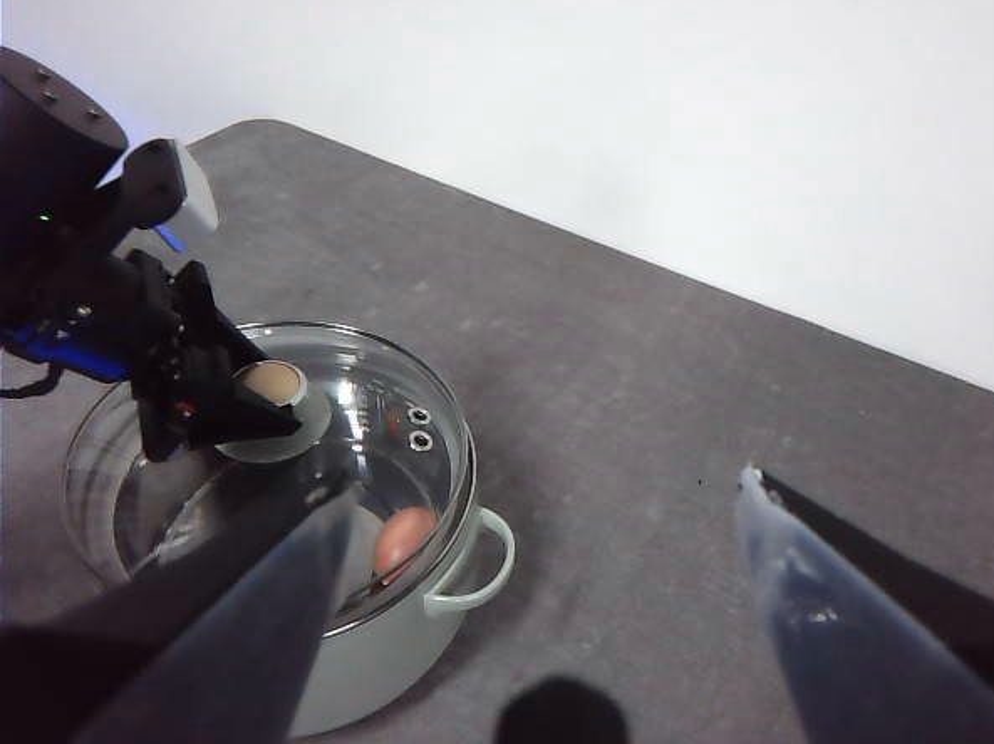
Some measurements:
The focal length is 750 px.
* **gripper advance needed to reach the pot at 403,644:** 24.5 centimeters
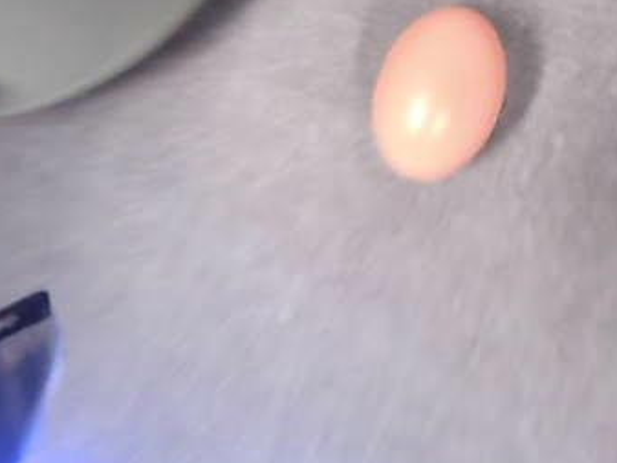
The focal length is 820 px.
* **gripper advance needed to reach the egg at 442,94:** 14.2 centimeters
